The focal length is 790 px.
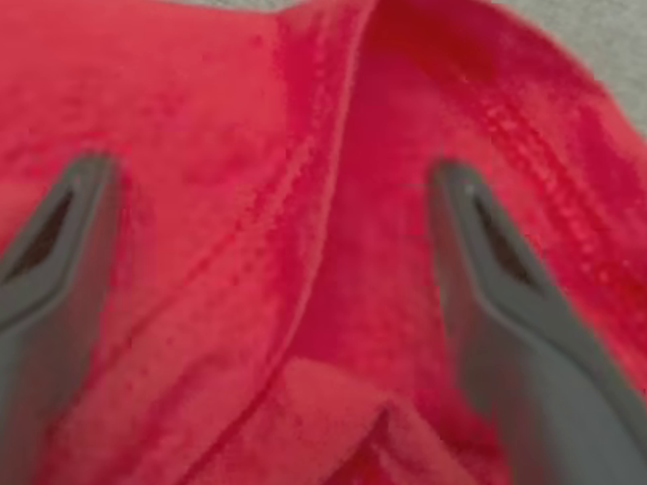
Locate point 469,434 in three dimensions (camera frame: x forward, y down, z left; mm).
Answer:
(107, 24, -19)

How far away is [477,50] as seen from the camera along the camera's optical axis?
0.401 ft

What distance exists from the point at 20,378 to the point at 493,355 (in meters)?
0.048

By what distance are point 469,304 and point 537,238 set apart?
0.111 ft

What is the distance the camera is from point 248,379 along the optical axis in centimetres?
10.0

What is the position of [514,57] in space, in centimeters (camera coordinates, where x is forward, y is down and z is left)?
(12.2, -2.9, -3.0)

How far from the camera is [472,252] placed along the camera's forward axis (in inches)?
3.60

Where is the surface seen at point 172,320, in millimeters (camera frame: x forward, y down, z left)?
(101, 10, 19)

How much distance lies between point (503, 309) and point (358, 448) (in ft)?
0.100

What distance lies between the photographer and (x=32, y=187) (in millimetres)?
105

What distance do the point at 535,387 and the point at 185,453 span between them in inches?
1.70

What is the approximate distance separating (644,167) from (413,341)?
0.042 metres

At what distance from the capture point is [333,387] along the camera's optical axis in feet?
0.335

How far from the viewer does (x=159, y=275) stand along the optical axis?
103 mm

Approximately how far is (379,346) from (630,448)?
0.142 ft

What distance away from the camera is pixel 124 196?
4.21 inches

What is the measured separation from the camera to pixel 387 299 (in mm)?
114

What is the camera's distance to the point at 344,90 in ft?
0.356
